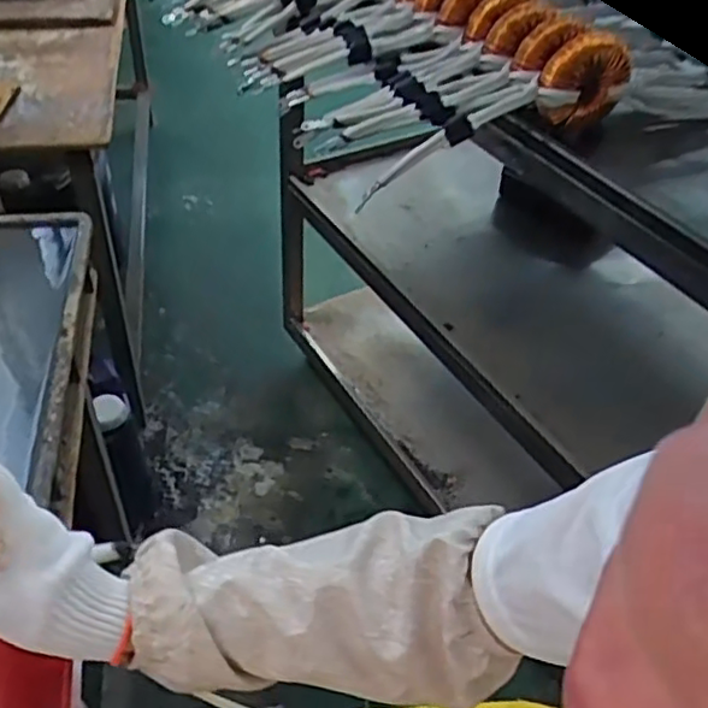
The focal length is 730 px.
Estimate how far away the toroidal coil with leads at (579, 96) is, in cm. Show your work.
Endpoints: (356, 207), (629, 69)
Actual size ≈ 33.5 cm
Apparent size = √((629 − 356)² + (207 − 69)²) = 306 px
Depth = focal length × actual size / apparent size = 730 × 33.5 / 306 = 79.9 cm
